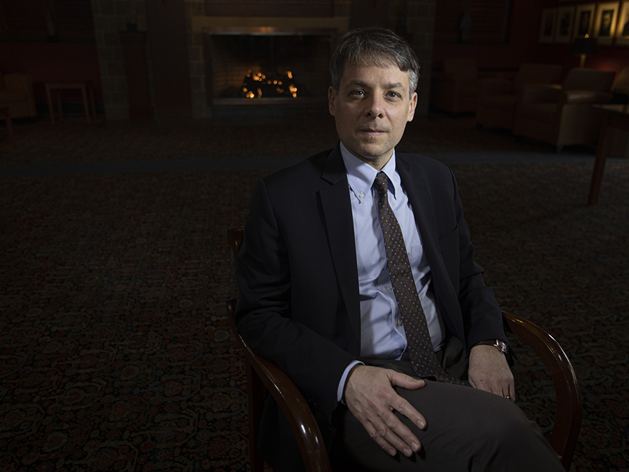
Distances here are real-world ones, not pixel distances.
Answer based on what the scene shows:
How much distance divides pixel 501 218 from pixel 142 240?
2.64 meters

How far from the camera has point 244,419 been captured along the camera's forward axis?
1.77 m

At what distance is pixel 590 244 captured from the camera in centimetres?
333

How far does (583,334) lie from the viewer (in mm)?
2281

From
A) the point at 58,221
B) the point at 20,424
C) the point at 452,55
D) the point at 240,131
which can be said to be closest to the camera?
the point at 20,424

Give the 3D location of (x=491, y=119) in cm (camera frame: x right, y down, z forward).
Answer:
(265, -174, 746)

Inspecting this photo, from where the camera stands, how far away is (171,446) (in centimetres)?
165

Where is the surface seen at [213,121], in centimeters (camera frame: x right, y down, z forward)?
(-168, -191, 838)

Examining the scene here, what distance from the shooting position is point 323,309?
1.15m

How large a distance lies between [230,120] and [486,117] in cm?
411

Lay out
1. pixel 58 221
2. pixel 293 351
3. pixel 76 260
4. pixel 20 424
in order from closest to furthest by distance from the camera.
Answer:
pixel 293 351 < pixel 20 424 < pixel 76 260 < pixel 58 221

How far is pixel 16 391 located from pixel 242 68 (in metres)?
7.50

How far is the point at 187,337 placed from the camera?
7.50 ft

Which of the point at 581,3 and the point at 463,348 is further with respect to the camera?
the point at 581,3

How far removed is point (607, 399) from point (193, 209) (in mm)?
3134

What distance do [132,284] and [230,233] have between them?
1.66 metres

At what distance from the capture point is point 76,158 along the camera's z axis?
5.85m

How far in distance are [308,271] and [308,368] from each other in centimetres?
21

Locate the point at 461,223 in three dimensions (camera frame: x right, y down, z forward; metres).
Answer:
(0.41, -0.03, 1.38)

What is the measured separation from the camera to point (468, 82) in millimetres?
8972

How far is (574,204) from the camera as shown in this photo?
414cm

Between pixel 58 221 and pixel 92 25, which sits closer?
pixel 58 221

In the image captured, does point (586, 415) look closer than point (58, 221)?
Yes
